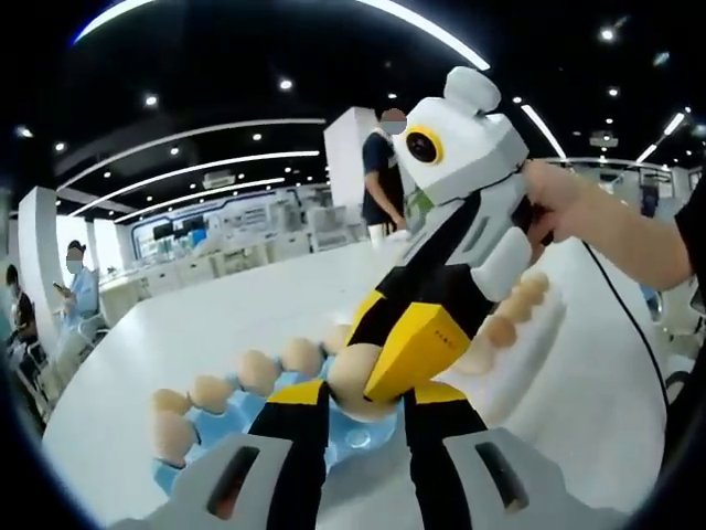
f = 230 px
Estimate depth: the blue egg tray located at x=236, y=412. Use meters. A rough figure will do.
0.14 m.
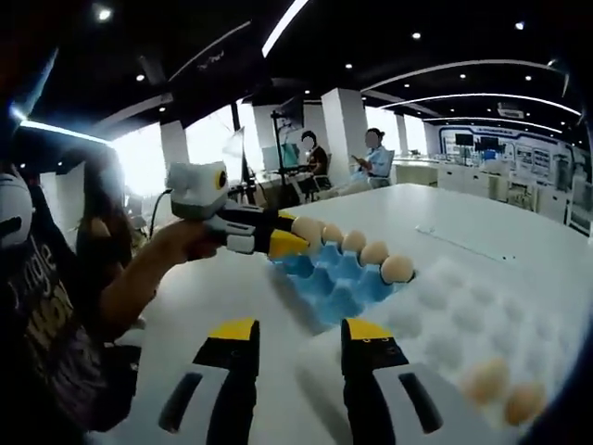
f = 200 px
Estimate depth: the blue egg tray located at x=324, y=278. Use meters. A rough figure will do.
0.24 m.
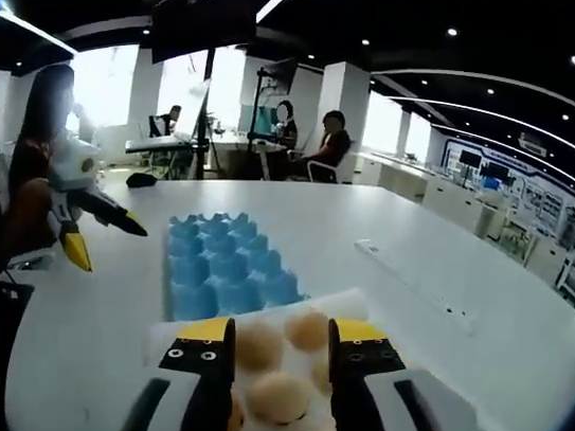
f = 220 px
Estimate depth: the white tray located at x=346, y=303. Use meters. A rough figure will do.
0.23 m.
